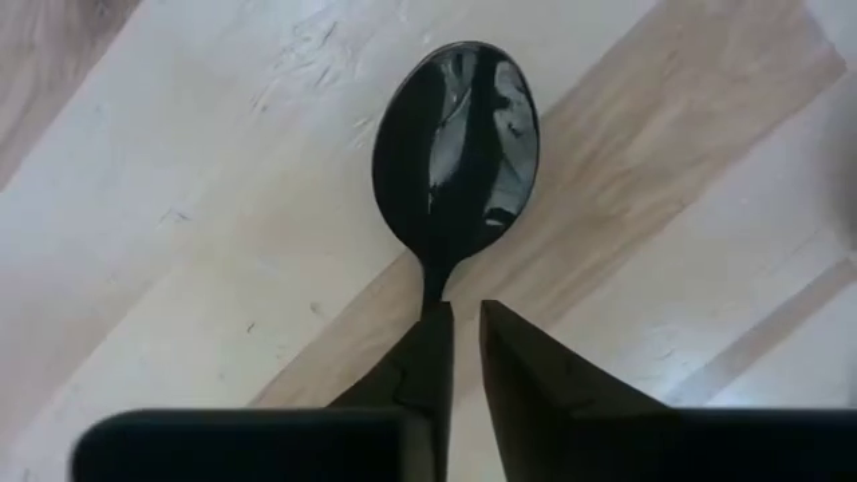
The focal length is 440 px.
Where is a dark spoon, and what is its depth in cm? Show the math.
Location: (457, 142)
Edge pixels: (388, 225), (524, 81)
Span in pixels = √((524 - 388)² + (225 - 81)²) = 198 px
Real span ≈ 4.6 cm
Distance from the camera = focal length × real span / span in pixels = 440 × 4.6 / 198 = 10.2 cm
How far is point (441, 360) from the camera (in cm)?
7.3
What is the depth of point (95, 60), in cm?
10.6
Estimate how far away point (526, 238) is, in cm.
12.0
